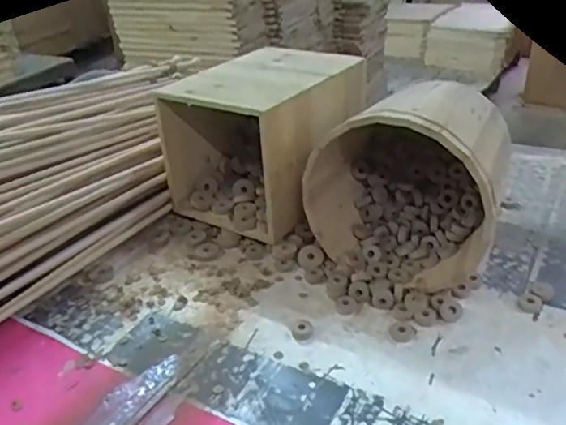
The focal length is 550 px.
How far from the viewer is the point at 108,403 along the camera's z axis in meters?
0.58

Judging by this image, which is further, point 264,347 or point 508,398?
point 264,347

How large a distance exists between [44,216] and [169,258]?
0.18 m

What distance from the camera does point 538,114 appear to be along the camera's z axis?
226.8 centimetres

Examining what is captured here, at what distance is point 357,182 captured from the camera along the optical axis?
0.78 metres

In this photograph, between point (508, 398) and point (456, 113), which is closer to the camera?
point (508, 398)

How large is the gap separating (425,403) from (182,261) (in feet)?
1.27

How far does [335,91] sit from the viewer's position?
788 millimetres

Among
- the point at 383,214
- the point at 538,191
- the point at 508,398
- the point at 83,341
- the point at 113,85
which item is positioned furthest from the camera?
the point at 113,85

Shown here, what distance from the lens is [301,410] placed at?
552 millimetres

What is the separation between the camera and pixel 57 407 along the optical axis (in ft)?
1.90

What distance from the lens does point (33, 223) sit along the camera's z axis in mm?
708

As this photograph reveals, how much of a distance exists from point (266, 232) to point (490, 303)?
0.30m

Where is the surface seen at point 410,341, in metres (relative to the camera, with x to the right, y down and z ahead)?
(0.144, 0.146, 0.618)

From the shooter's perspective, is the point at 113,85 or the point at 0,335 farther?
the point at 113,85

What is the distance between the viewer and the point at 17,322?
26.82 inches

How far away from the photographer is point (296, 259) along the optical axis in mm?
746

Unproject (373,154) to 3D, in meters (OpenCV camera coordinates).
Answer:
(0.127, -0.082, 0.772)

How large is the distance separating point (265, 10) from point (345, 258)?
846 mm

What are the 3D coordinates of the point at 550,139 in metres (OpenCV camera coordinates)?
(1.062, -0.292, 2.182)

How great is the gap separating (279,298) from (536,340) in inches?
11.77

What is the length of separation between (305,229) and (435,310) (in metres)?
0.22

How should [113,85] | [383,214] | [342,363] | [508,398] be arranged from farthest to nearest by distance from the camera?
[113,85] > [383,214] > [342,363] > [508,398]
